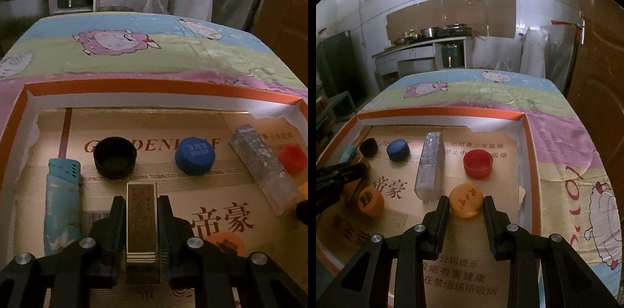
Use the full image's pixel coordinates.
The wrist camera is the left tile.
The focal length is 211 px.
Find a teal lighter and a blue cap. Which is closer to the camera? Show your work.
Teal lighter: pixel (62, 203), depth: about 11.5 cm
Blue cap: pixel (195, 155), depth: about 14.8 cm
Compare the depths: 11.5 < 14.8
Answer: teal lighter
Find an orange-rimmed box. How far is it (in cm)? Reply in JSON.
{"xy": [1, 155], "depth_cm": 11.7}
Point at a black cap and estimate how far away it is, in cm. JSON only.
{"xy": [115, 157], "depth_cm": 14.8}
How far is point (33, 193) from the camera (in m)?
0.130
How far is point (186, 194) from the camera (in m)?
0.143
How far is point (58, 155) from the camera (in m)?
0.152
